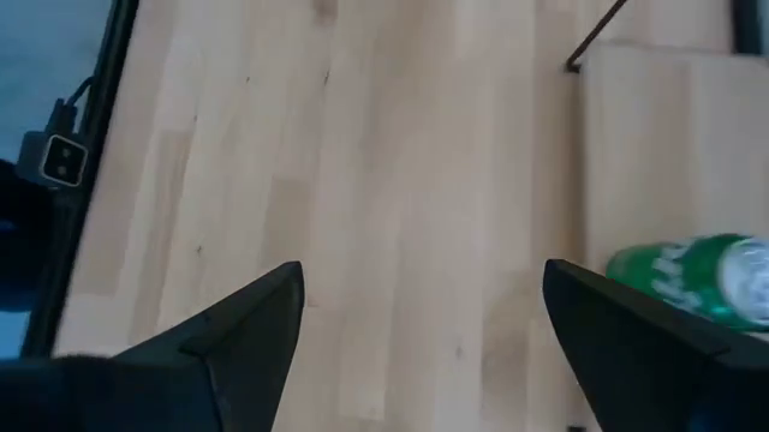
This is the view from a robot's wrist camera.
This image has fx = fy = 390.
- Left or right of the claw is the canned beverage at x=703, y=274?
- right
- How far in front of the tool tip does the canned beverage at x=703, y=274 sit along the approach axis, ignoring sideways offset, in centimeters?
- 12.9 cm
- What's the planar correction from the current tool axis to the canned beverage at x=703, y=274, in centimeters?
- right 20.0 cm, then down 7.0 cm
